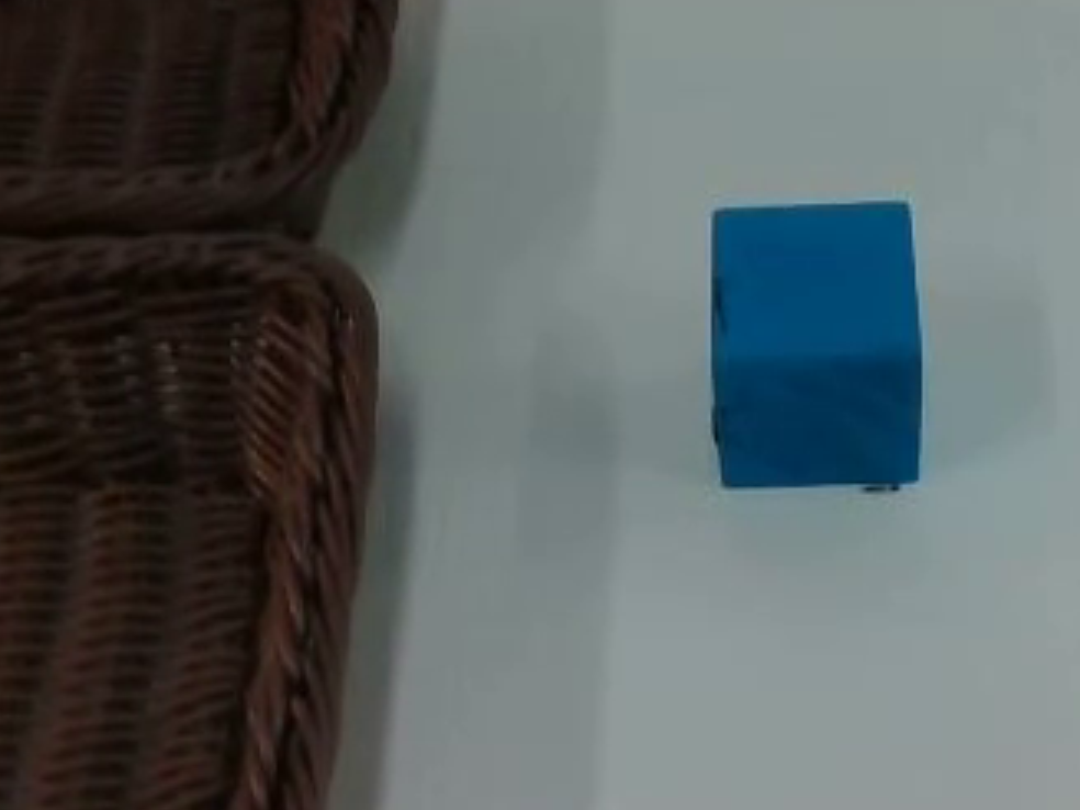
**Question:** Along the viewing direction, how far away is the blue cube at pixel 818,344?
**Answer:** About 17.8in from the camera.

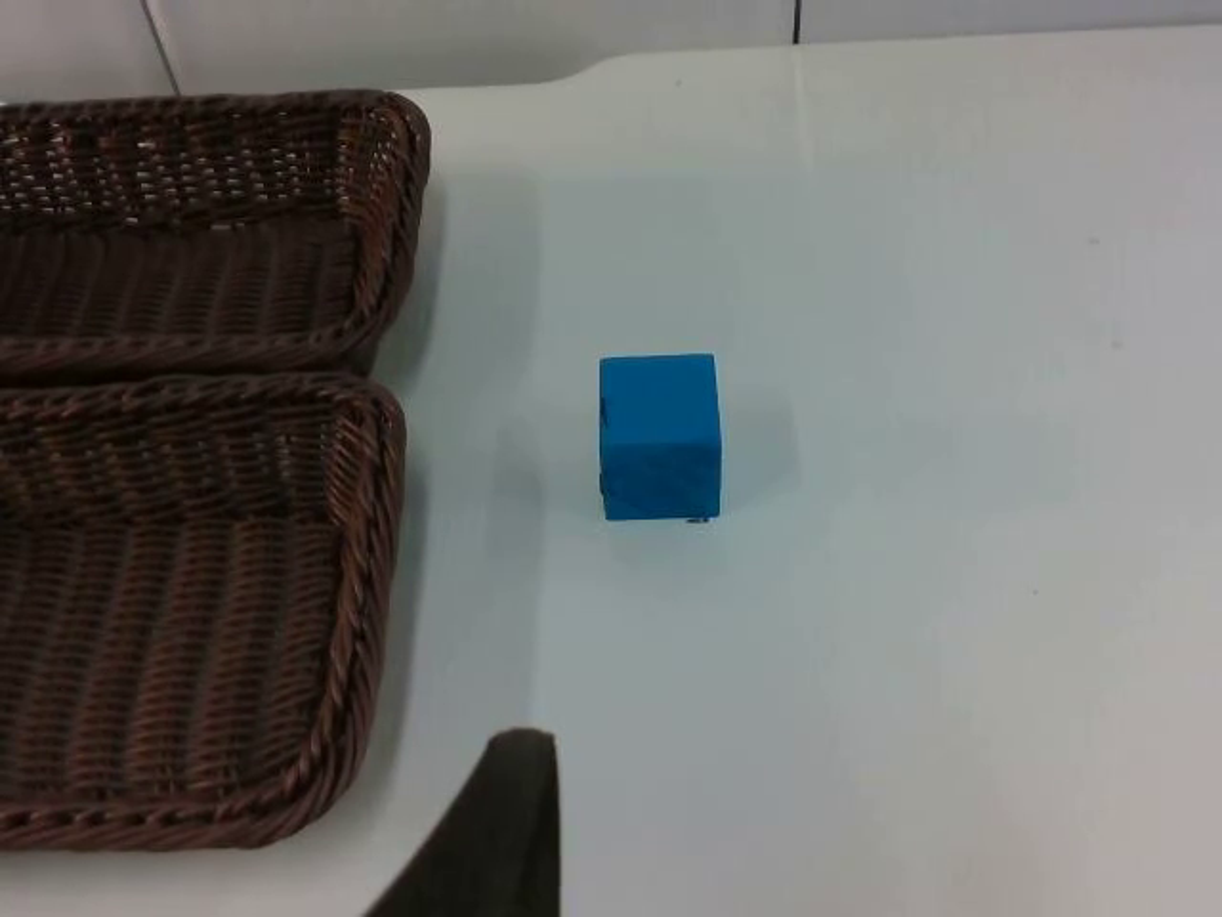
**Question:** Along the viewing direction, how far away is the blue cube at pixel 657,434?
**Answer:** About 17.8in from the camera.

